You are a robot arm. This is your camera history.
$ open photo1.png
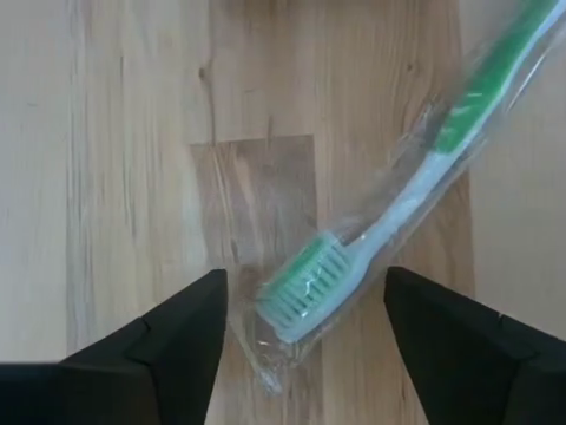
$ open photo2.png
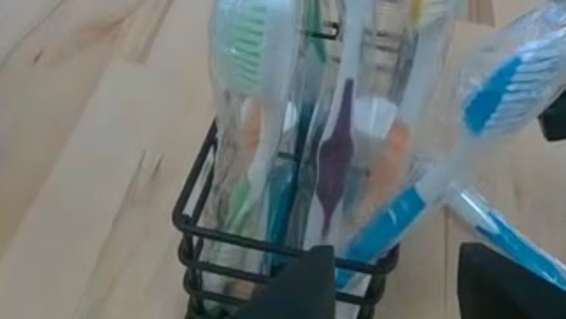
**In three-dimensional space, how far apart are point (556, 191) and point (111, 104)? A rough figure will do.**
277 millimetres.

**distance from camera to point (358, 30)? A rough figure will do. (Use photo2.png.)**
161 millimetres.

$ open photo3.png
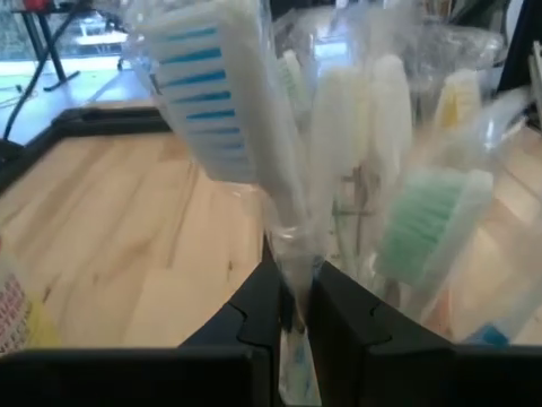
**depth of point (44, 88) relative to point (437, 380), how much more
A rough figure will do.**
3513 millimetres.

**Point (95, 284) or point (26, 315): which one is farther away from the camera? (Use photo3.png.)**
Point (95, 284).

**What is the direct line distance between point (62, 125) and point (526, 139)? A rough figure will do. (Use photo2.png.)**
288 millimetres.

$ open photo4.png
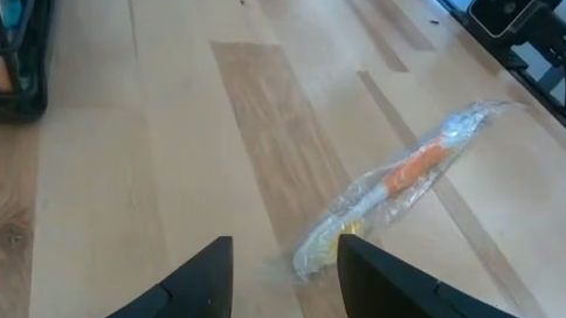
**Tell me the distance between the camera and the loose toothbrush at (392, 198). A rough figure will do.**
183 millimetres.

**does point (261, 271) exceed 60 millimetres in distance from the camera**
Yes.

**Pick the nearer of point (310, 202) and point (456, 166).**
Point (310, 202).

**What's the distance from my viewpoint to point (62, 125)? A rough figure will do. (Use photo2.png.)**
348 millimetres.

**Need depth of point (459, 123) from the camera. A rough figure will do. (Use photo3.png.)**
110 millimetres.

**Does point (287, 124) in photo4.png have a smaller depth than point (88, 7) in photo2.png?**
Yes.

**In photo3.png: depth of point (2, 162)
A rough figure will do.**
483 millimetres.

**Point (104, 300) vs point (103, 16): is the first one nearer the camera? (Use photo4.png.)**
Yes.

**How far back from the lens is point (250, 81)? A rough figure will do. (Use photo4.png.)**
213 millimetres.

